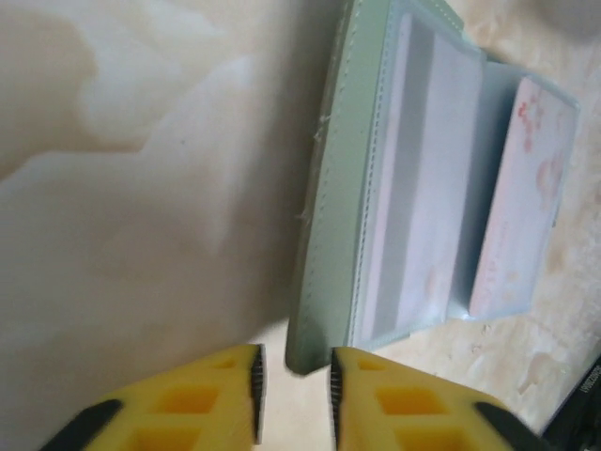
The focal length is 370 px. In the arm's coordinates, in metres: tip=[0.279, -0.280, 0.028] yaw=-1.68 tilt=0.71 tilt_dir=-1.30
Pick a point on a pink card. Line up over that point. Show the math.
Pink card: pixel (543, 121)
Going straight down, the gripper lands at: (297, 363)
Error right in the image ≈ 0.111 m
Error up in the image ≈ 0.064 m
Image right, in the arm's axes = (cos(yaw), sin(yaw)) = (cos(-1.68), sin(-1.68)) = (-0.109, -0.994)
Image up, in the arm's axes = (-sin(yaw), cos(yaw)) = (0.994, -0.109)
Move = error right · image right + error up · image up = 0.111 · (-0.109, -0.994) + 0.064 · (0.994, -0.109) = (0.052, -0.117) m
Target = tip + move = (0.279, -0.280) + (0.052, -0.117) = (0.331, -0.397) m
Distance to move = √(0.052² + (-0.117)²) = 0.128 m
Already lined up (within 0.02 m)? 0.128 ≥ 0.02, so no
